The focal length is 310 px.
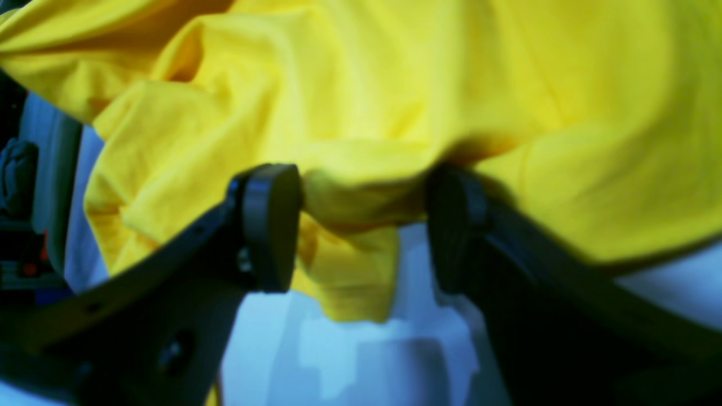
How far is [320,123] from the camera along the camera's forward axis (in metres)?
0.132

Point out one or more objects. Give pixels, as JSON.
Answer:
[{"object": "shirt", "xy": [394, 85]}]

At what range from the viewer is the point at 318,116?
133 mm

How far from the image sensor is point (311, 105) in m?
0.134
